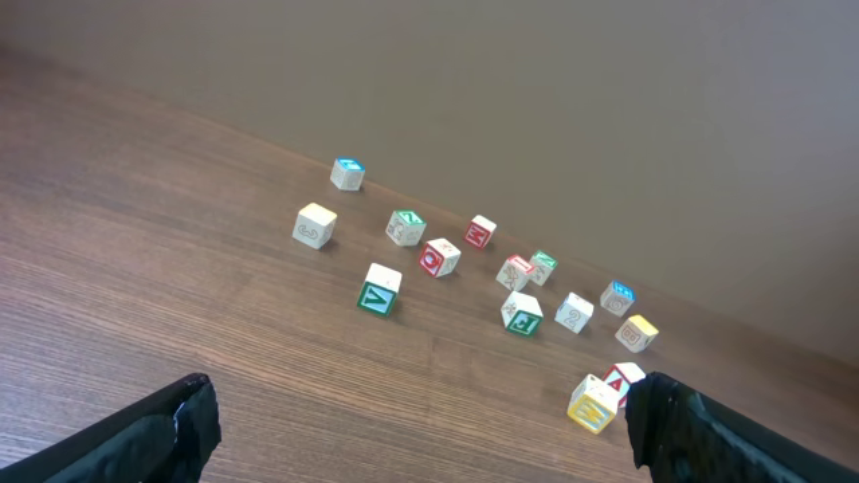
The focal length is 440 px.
<question>Suppose the yellow cube at (592, 409) got nudged directly away from the green-and-white cube at (407, 226). Would it move to the right or left in the image?</question>
<answer>right</answer>
<question>Using screen coordinates where y increases downward, is the dy needed to move a cursor from the yellow cube at (592, 409) to the green-and-white cube at (407, 226) positive or negative?</question>
<answer>negative</answer>
<question>In a frame centered on the yellow cube at (592, 409) with image x pointing right, is the x coordinate of the cream cube at (317, 219) positive or negative?</question>
<answer>negative</answer>
